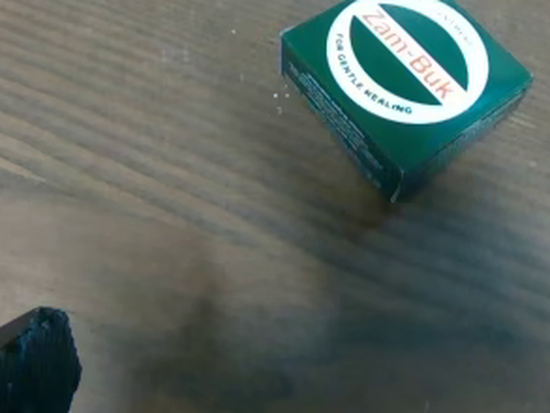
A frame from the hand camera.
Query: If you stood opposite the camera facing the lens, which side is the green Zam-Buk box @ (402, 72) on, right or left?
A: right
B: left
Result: B
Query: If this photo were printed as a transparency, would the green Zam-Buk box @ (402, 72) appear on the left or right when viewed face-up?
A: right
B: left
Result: A
